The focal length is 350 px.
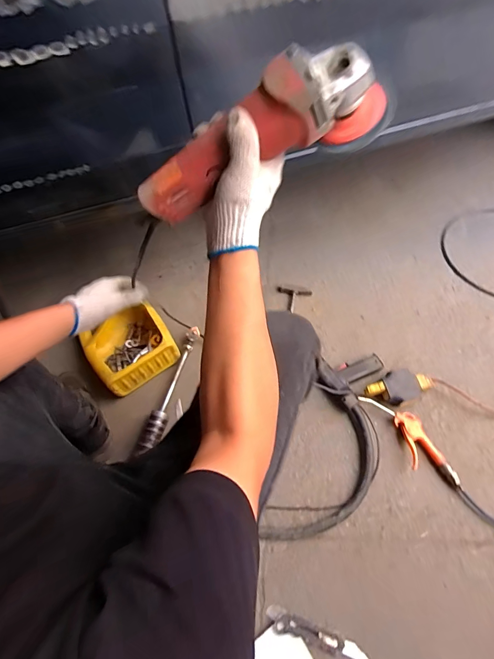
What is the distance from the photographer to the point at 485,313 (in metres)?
1.022

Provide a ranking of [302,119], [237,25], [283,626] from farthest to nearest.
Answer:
1. [283,626]
2. [237,25]
3. [302,119]

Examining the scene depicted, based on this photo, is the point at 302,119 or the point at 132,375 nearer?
the point at 302,119

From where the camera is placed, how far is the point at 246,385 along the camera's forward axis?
1.138 feet

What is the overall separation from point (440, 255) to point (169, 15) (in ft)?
3.179

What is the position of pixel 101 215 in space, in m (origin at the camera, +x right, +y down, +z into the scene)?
(-0.326, -0.255, 0.783)

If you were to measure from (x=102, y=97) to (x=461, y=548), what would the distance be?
42.51 inches

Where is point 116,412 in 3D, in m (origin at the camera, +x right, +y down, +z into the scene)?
(-0.337, 0.215, 0.909)

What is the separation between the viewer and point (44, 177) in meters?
0.660

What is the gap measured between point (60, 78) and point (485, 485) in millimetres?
1129

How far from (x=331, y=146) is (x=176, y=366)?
707mm

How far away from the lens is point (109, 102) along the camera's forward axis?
58.9cm

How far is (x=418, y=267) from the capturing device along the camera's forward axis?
108.3cm

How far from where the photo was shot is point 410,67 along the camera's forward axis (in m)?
0.682

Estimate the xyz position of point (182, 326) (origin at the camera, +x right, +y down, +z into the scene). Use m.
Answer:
(-0.186, -0.009, 1.000)

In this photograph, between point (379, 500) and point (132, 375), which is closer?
point (379, 500)

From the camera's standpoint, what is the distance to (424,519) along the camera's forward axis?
741mm

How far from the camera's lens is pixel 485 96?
2.633 feet

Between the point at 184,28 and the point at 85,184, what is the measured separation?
1.073 ft

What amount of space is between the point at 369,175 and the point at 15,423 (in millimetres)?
1174

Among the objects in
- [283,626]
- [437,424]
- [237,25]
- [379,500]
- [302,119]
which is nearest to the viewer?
[302,119]

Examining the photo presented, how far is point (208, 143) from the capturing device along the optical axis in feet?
1.164

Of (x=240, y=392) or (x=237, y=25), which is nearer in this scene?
(x=240, y=392)
